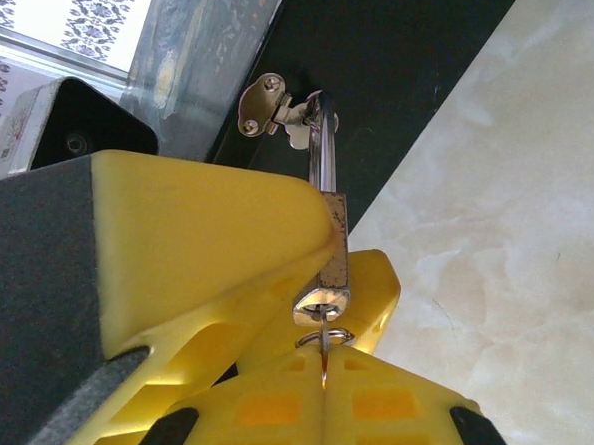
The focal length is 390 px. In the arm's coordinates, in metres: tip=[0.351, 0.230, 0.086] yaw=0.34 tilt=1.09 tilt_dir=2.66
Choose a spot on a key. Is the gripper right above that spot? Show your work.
Key: pixel (321, 303)
Where the gripper would land: (487, 344)
Error right in the image ~ 0.006 m (measured parallel to the ground, though from here the point appears left of the landing spot)
Error up in the image ~ 0.014 m
Image right, in the arm's axes = (cos(yaw), sin(yaw)) = (cos(0.34), sin(0.34)) = (0.943, 0.333)
Image up, in the arm's axes = (-sin(yaw), cos(yaw)) = (-0.333, 0.943)
Move = error right * image right + error up * image up = 0.006 * (0.943, 0.333) + 0.014 * (-0.333, 0.943) = (0.001, 0.015) m
New position = tip + move = (0.351, 0.230) + (0.001, 0.015) = (0.352, 0.245) m
Distance to move = sqrt(0.001**2 + 0.015**2) = 0.015 m
Lined up (within 0.02 m)? 0.015 < 0.02, so yes
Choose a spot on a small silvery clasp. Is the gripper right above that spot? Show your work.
Small silvery clasp: pixel (264, 103)
Where the gripper would land: (487, 344)
Error right in the image ~ -0.015 m
Error up in the image ~ 0.073 m
Image right, in the arm's axes = (cos(yaw), sin(yaw)) = (cos(0.34), sin(0.34)) = (0.943, 0.333)
Image up, in the arm's axes = (-sin(yaw), cos(yaw)) = (-0.333, 0.943)
Move = error right * image right + error up * image up = -0.015 * (0.943, 0.333) + 0.073 * (-0.333, 0.943) = (-0.038, 0.064) m
New position = tip + move = (0.351, 0.230) + (-0.038, 0.064) = (0.313, 0.294) m
Distance to move = sqrt((-0.038)**2 + 0.064**2) = 0.074 m
Lined up (within 0.02 m)? 0.074 >= 0.02, so no
